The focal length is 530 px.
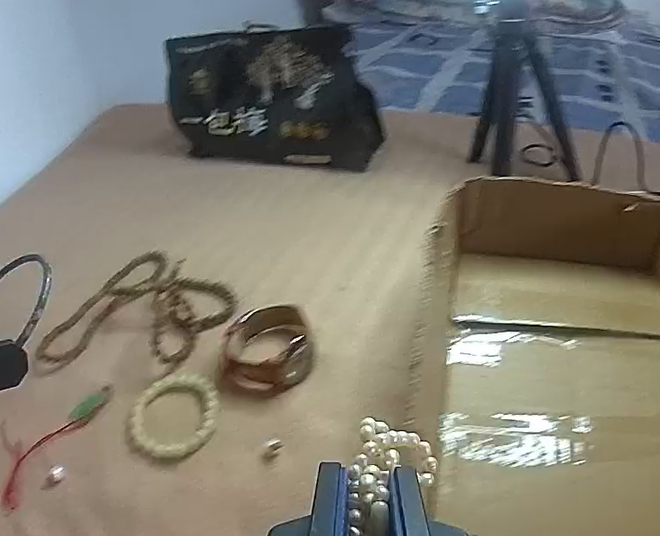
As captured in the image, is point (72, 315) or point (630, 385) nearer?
point (630, 385)

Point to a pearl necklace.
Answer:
(392, 447)

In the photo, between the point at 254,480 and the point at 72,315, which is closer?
the point at 254,480

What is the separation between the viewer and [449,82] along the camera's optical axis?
77.0 centimetres

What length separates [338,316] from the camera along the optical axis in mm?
362

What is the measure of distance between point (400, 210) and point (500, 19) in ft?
0.618

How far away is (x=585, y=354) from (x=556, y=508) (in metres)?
0.111

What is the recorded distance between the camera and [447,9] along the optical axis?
3.571 ft

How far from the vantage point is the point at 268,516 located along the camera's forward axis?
0.249 meters

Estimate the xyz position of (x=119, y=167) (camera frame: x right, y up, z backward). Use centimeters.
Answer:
(-26.5, 13.2, -62.9)

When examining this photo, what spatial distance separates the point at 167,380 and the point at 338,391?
112mm

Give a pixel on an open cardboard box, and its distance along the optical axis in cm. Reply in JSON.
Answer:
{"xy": [584, 416], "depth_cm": 26.4}

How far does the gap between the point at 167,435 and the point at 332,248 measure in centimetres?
20.1

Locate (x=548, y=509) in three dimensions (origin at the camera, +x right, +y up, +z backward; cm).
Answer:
(10.5, -11.4, -22.1)

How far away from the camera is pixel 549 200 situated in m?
0.355

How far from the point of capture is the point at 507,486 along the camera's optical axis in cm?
23.7

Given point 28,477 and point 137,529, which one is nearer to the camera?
point 137,529

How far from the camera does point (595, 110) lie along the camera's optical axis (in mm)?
662

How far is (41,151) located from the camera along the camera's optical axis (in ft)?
2.222
